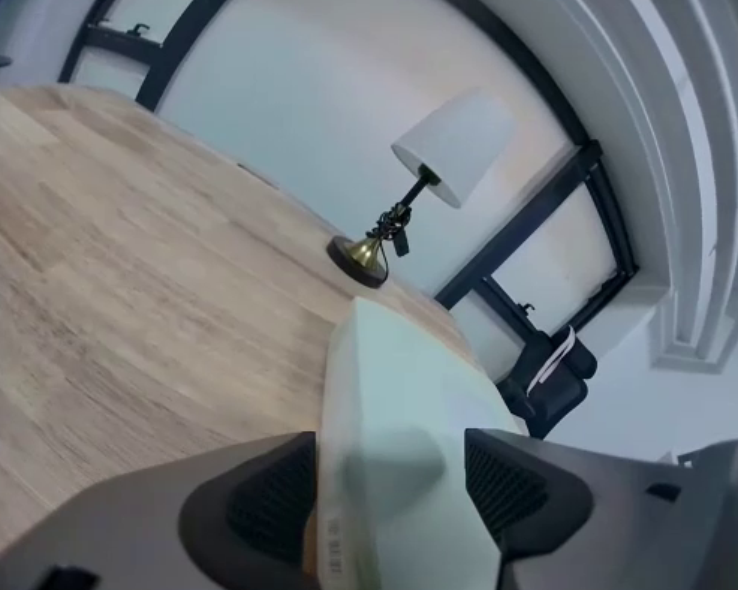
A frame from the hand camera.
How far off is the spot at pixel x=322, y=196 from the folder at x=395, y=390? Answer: 891 millimetres
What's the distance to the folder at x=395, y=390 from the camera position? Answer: 107 millimetres
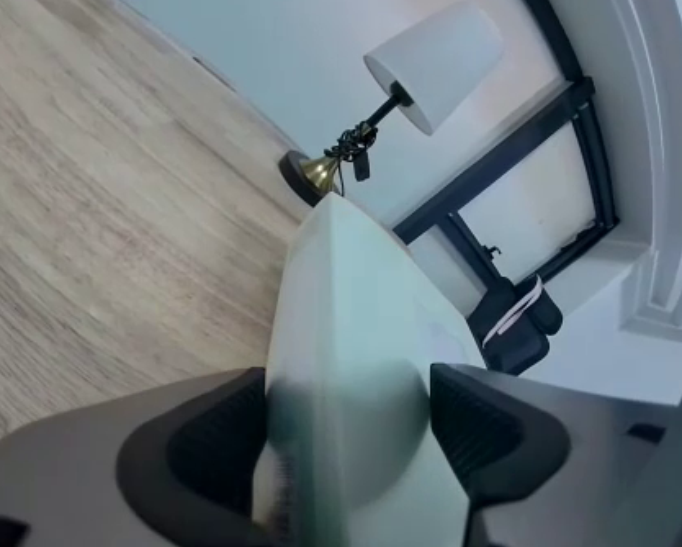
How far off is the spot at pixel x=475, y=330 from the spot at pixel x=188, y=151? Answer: 1226 millimetres
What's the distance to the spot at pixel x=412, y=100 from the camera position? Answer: 264 millimetres
